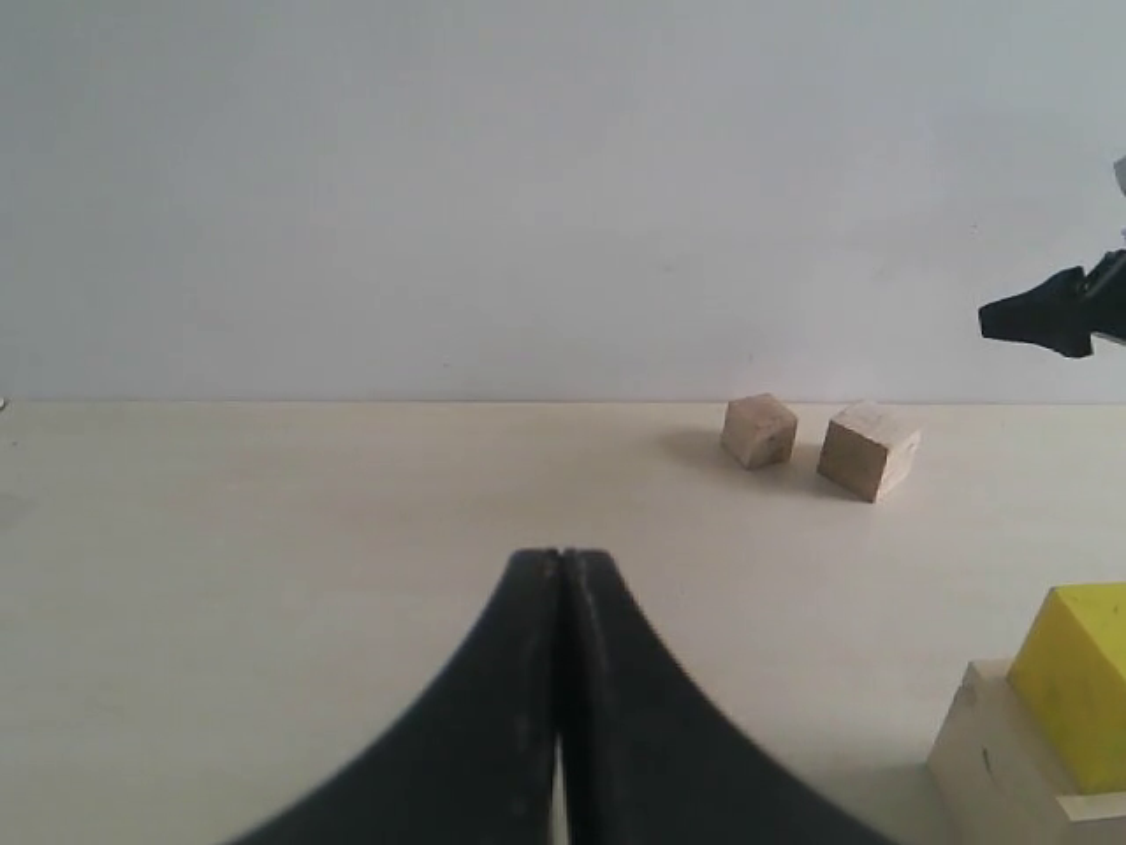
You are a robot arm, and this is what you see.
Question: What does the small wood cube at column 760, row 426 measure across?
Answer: 55 millimeters

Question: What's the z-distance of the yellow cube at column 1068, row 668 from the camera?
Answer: 360 millimeters

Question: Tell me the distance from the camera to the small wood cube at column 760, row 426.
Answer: 650 millimeters

